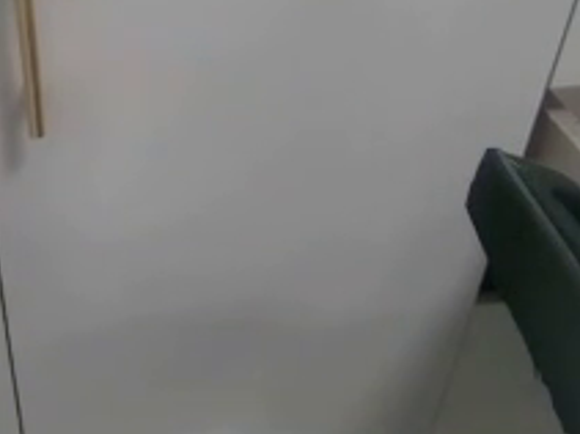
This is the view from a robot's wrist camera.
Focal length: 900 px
In this photo, of pixel 380,92 and pixel 116,17, the more distant one is pixel 380,92.
The camera is separated from pixel 92,374 by 772 millimeters.
Pixel 457,325 is farther from the camera than pixel 463,31 by 201 millimeters.
